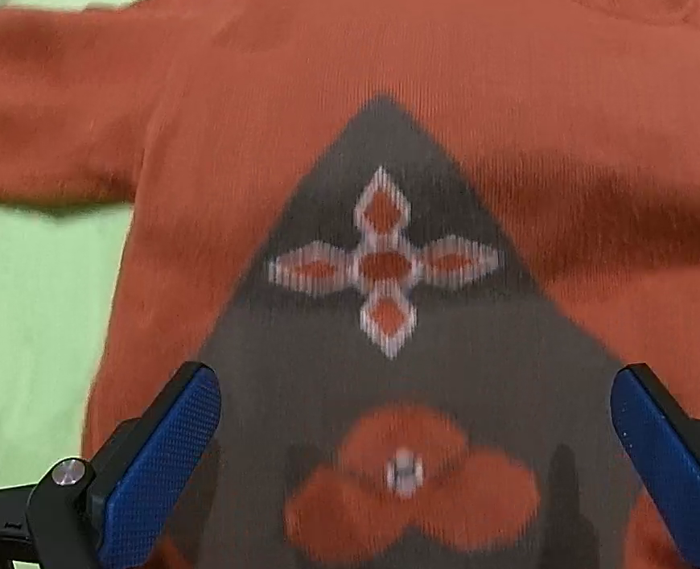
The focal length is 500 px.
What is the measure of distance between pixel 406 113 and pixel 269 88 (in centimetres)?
5.7

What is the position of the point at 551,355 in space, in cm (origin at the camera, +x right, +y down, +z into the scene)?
(6.5, 2.4, 15.2)

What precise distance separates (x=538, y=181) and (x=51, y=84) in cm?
26.7

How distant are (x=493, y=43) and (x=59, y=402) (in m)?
0.227

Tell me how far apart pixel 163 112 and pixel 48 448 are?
0.141 metres

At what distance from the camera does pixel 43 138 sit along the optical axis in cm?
21.6

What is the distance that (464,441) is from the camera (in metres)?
0.141

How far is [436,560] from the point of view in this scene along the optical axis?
0.127m

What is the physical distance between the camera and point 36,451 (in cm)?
15.4

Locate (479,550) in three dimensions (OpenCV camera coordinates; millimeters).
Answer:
(34, 79, 127)

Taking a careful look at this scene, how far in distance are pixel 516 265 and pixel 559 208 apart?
2.5 cm

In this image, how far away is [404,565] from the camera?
128 millimetres

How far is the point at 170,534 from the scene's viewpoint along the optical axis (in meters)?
0.137

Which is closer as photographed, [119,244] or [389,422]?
[389,422]

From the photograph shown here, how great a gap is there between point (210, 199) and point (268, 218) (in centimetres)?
2.4

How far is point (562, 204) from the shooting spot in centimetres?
15.9

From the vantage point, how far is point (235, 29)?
217 millimetres

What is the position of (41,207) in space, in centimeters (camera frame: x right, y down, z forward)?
(-15.1, -3.2, 20.5)

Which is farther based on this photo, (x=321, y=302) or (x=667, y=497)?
(x=321, y=302)

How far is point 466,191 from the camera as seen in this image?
0.530 ft

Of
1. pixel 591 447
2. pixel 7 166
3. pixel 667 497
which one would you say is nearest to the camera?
pixel 667 497

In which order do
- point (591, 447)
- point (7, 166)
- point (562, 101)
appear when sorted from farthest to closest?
1. point (7, 166)
2. point (562, 101)
3. point (591, 447)

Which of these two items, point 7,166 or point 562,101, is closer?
point 562,101
